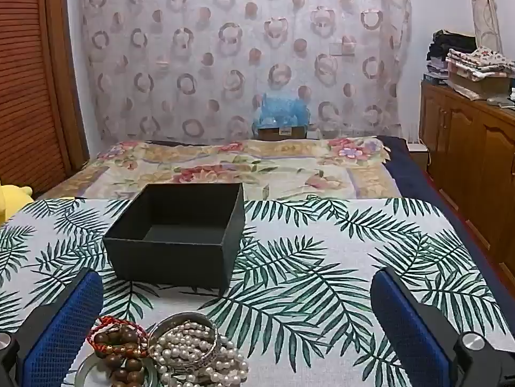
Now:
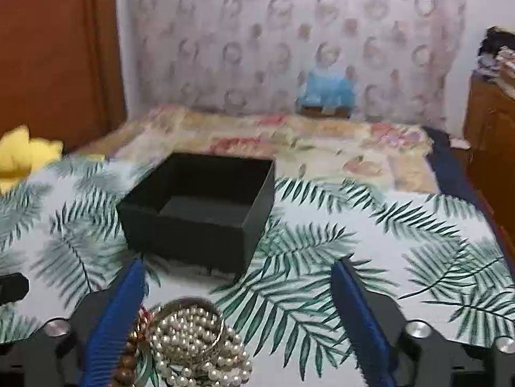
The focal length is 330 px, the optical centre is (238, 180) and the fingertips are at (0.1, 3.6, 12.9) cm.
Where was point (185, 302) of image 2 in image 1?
[178, 318]
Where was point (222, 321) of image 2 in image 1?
[215, 331]
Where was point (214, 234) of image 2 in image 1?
[195, 256]
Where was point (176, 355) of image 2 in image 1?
[179, 365]
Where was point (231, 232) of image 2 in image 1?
[211, 252]
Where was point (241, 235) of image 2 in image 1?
[220, 253]
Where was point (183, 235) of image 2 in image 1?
[167, 259]
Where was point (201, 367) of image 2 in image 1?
[203, 372]
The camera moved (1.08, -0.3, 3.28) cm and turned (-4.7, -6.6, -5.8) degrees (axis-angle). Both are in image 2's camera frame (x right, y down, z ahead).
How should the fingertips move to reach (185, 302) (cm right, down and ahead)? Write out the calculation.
In image 1: (178, 318)
Lens distortion: too large to triangulate
Estimated depth ≈ 24.6 cm
Right of the camera ≈ -4.2 cm
Down from the camera ≈ 9.6 cm
Offset = (right, down, depth) − fingertips = (-4.2, 9.6, 24.6) − (0.1, 3.6, 12.9) = (-4.3, 6.0, 11.7) cm
Would the fingertips close on that exact spot? no
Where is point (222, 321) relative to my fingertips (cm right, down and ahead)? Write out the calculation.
In image 1: (215, 331)
Lens distortion: too large to triangulate
Estimated depth ≈ 22.6 cm
Right of the camera ≈ -1.1 cm
Down from the camera ≈ 10.4 cm
Offset = (right, down, depth) − fingertips = (-1.1, 10.4, 22.6) − (0.1, 3.6, 12.9) = (-1.2, 6.8, 9.7) cm
Would the fingertips close on that exact spot? no
